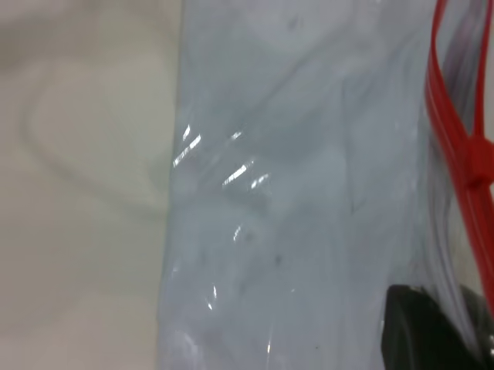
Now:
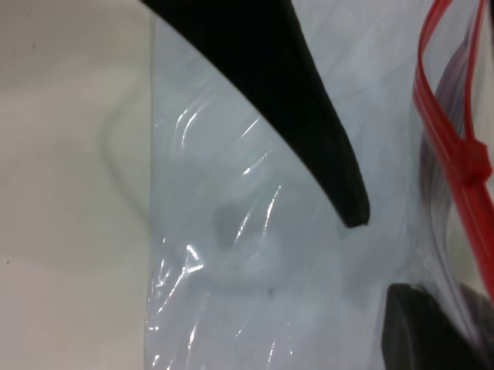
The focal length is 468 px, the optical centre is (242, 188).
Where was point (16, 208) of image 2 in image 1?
out of view
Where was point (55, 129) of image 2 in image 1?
out of view
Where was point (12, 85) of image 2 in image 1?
out of view
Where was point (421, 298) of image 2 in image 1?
on the gripper
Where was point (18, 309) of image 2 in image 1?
out of view
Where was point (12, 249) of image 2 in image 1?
out of view
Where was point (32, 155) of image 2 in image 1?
out of view
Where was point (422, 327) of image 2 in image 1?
on the gripper
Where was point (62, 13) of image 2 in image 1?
out of view
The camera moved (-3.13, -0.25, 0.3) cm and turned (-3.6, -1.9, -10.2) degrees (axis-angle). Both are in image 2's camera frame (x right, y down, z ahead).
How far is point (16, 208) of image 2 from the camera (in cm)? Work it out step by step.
Match in image 1: out of view, so can't triangulate
Estimated depth ≈ 31.6 cm
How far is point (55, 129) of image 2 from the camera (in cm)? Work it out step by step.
Match in image 1: out of view, so can't triangulate
Estimated depth ≈ 33.5 cm
